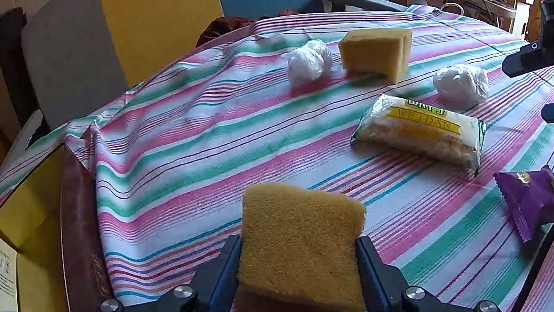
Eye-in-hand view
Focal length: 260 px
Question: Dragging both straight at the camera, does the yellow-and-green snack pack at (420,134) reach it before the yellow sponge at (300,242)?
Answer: no

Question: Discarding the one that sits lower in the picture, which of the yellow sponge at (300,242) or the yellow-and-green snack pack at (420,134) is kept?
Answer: the yellow-and-green snack pack

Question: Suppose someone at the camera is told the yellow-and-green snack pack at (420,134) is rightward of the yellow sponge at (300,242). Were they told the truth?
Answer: yes

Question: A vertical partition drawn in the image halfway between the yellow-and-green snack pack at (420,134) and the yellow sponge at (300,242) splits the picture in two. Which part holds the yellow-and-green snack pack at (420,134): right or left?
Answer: right

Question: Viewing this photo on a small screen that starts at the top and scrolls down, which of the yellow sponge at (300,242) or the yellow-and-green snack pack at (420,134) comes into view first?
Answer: the yellow-and-green snack pack

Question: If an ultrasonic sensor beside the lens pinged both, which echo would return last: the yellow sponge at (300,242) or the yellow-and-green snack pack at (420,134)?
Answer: the yellow-and-green snack pack

